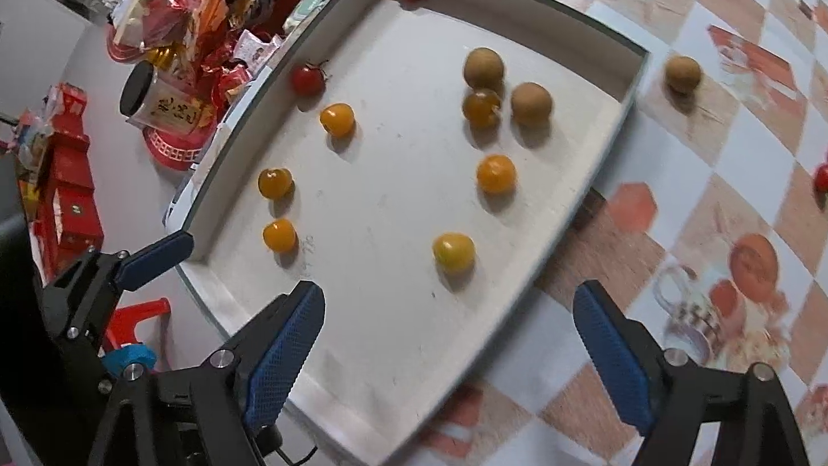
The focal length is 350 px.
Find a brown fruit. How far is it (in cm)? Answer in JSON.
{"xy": [530, 101], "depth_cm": 18.6}
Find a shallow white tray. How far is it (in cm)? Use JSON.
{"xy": [404, 331], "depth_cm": 19.4}
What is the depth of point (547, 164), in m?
0.199
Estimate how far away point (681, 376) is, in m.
0.061
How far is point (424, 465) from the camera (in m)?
0.176
